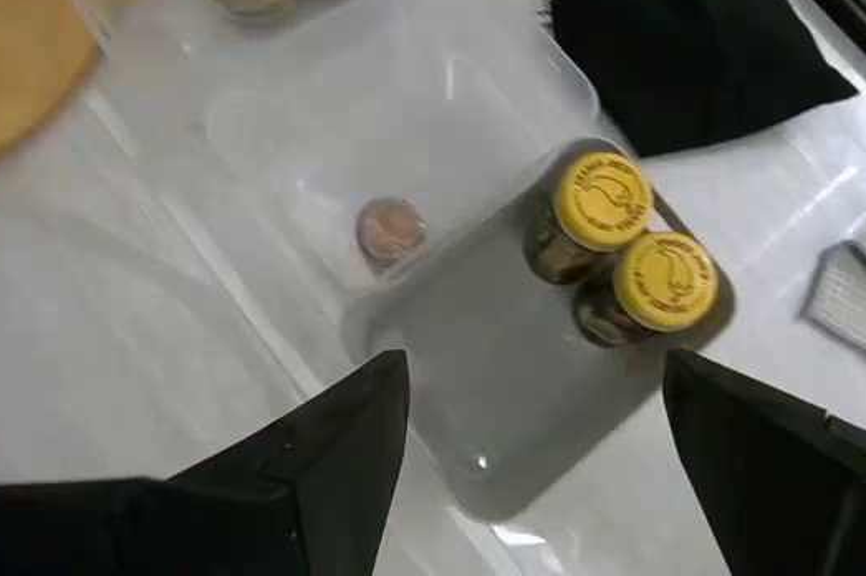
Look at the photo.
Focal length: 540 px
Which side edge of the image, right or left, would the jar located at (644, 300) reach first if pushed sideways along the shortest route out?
right
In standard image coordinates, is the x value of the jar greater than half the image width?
yes
